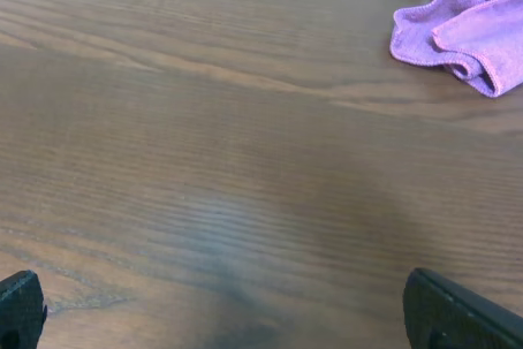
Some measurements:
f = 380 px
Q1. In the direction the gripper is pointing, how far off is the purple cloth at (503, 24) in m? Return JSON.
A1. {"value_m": 0.307}

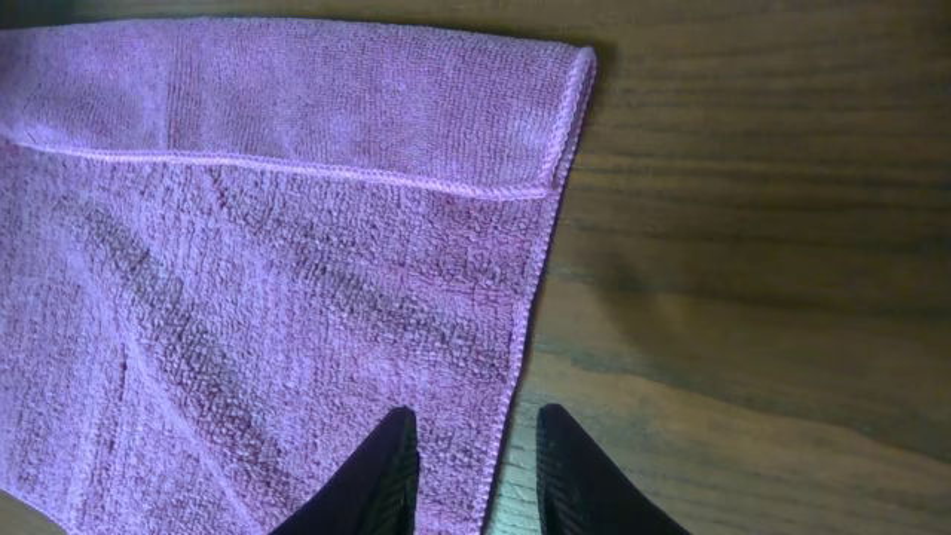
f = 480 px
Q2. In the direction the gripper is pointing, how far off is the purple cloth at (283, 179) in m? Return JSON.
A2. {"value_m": 0.118}

